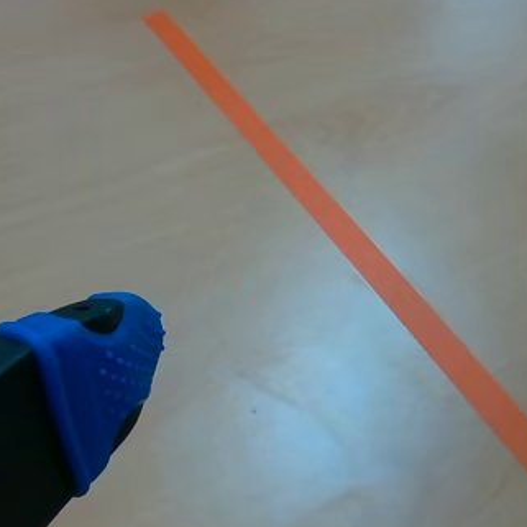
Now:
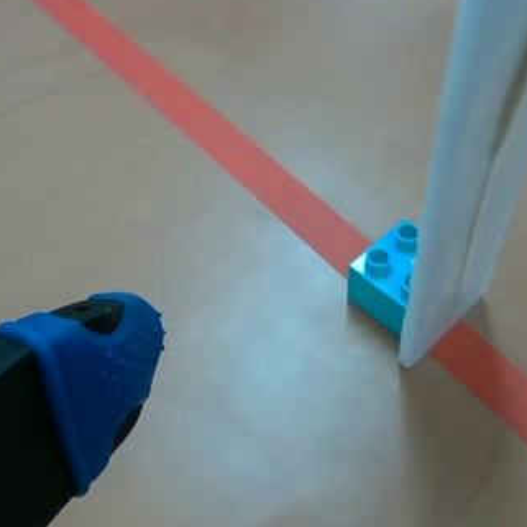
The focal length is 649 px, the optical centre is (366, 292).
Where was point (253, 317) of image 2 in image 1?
[344, 356]
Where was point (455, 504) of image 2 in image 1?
[472, 509]
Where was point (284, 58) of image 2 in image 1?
[388, 164]
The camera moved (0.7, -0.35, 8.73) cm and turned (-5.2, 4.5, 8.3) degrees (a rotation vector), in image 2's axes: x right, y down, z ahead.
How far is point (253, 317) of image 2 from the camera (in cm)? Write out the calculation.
Match in image 1: (344, 356)
Lens distortion: small
Without the rotation = (344, 356) rotated by (5.2, -4.5, -8.3) degrees = (298, 303)
Disparity in x = 298 - 253 = 45 px
Pixels from centre = 298 - 366 = -68 px
Depth = (focal length * move right - pixels from centre * move ahead) / disparity = (649 * 0.7 - (-68) * 8.73) / 45 = (454.3 - (-593.64)) / 45 = 1047.94 / 45 = 23.3 cm
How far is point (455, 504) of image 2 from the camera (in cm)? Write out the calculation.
Match in image 1: (472, 509)
Lens distortion: small
Without the rotation = (472, 509) rotated by (5.2, -4.5, -8.3) degrees = (443, 430)
Disparity in y = 430 - 504 = -74 px
Pixels from centre = 430 - 292 = 138 px
Depth = (focal length * move down - pixels from centre * move ahead) / disparity = (649 * (-0.35) - 138 * 8.73) / (-74) = (-227.15 - 1204.74) / (-74) = -1431.89 / (-74) = 19.3 cm
